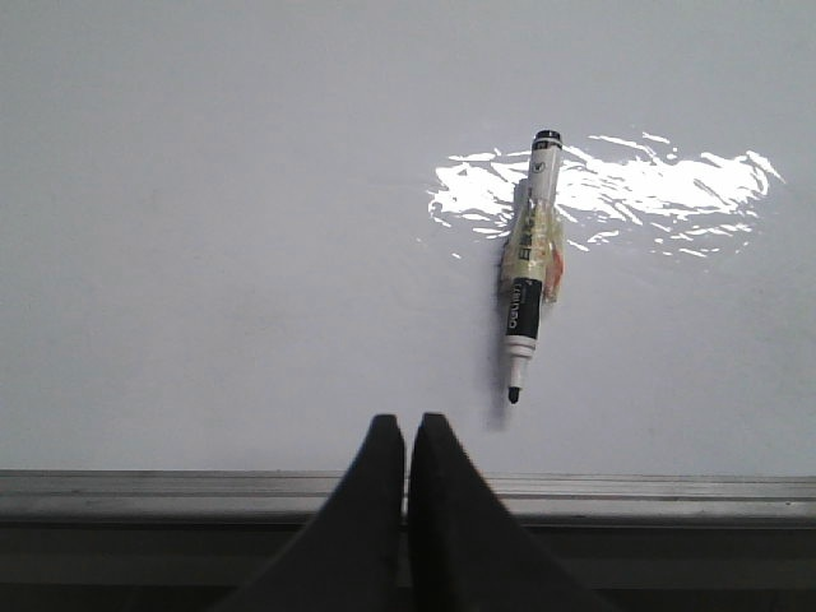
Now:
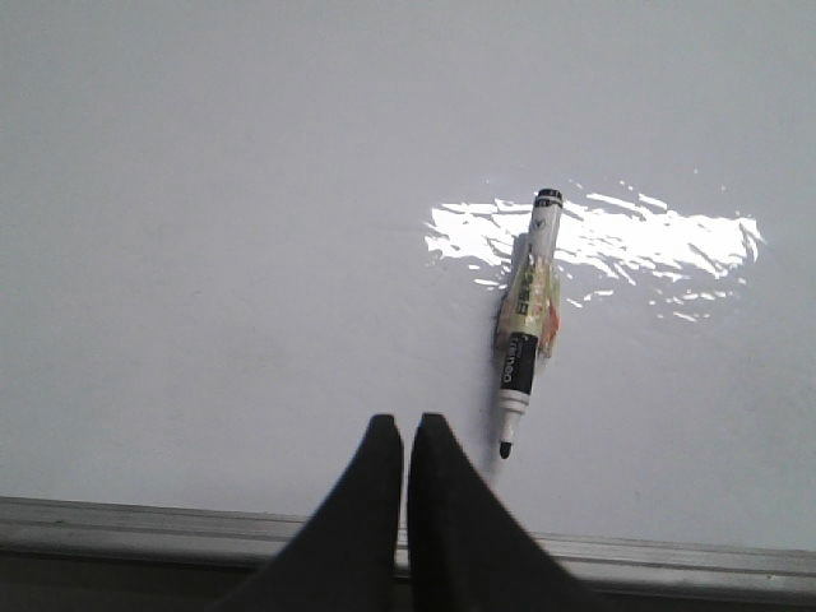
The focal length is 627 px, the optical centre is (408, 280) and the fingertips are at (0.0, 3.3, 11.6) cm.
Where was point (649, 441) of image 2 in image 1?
[660, 378]
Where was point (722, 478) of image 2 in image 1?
[737, 410]
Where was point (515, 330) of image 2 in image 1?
[518, 276]
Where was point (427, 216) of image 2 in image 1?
[424, 170]
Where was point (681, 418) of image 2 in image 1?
[692, 354]
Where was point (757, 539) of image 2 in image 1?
[776, 467]
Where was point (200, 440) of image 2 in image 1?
[209, 403]
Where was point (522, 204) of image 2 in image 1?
[521, 151]
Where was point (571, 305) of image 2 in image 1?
[576, 248]
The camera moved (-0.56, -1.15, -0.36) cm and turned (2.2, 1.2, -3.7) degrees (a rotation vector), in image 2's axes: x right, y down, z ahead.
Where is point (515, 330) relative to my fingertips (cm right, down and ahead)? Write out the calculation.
Same point in image 1: (518, 276)
Lens distortion: small
With the camera's turn undone = (518, 276) rotated by (-2.2, -1.2, 3.7) degrees = (504, 307)
Shift in y = 307 − 330 = -23 px
Pixels from centre = 307 − 280 = 27 px
Depth = (focal length × move down − pixels from centre × move ahead) / shift = (627 × (-1.15) − 27 × (-0.36)) / (-23) = (-721.05 − (-9.72)) / (-23) = -711.33 / (-23) = 30.9 cm
Right of the camera = (x − centre x) × depth / focal length = (515 − 408) × 30.9 / 627 = 5.3 cm
Down from the camera = (y − centre y) × depth / focal length = (330 − 280) × 30.9 / 627 = 2.5 cm
Offset = (right, down, depth) − fingertips = (5.3, 2.5, 30.9) − (0.0, 3.3, 11.6) = (5.3, -0.8, 19.3) cm
If I closed now, would that point be between the fingertips? no
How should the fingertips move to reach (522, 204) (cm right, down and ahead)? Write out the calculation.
Same point in image 1: (521, 151)
Lens distortion: small
With the camera's turn undone = (521, 151) rotated by (-2.2, -1.2, 3.7) degrees = (514, 183)
Shift in y = 183 − 204 = -21 px
Pixels from centre = 183 − 280 = -97 px
Depth = (focal length × move down − pixels from centre × move ahead) / shift = (627 × (-1.15) − (-97) × (-0.36)) / (-21) = (-721.05 − 34.92) / (-21) = -755.97 / (-21) = 36.0 cm
Right of the camera = (x − centre x) × depth / focal length = (522 − 408) × 36.0 / 627 = 6.5 cm
Down from the camera = (y − centre y) × depth / focal length = (204 − 280) × 36.0 / 627 = -4.4 cm
Offset = (right, down, depth) − fingertips = (6.5, -4.4, 36.0) − (0.0, 3.3, 11.6) = (6.5, -7.7, 24.4) cm
If I closed now, would that point be between the fingertips? no
